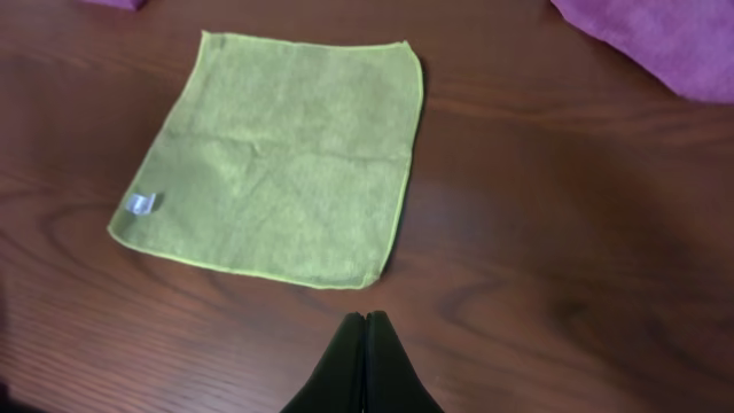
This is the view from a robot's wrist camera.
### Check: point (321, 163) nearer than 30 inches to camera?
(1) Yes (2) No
1

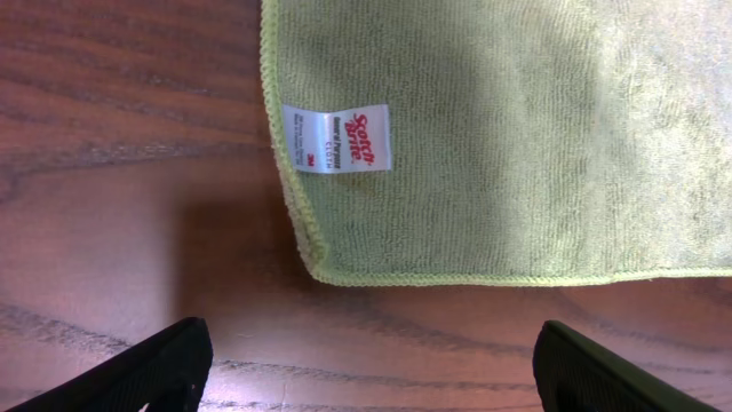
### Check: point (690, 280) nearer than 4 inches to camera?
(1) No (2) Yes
1

